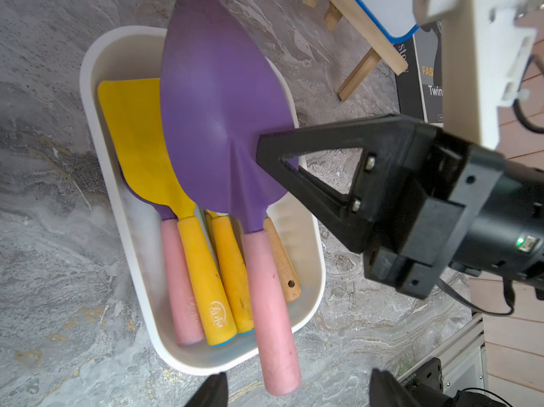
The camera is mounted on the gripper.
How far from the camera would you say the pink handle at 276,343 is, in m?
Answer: About 0.153 m.
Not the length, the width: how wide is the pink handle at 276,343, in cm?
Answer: About 2.0 cm.
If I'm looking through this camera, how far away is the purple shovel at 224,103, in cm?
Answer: About 12.8 cm.
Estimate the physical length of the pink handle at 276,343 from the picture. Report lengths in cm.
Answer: About 9.3 cm.
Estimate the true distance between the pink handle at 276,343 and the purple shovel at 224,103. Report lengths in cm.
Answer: About 12.6 cm.
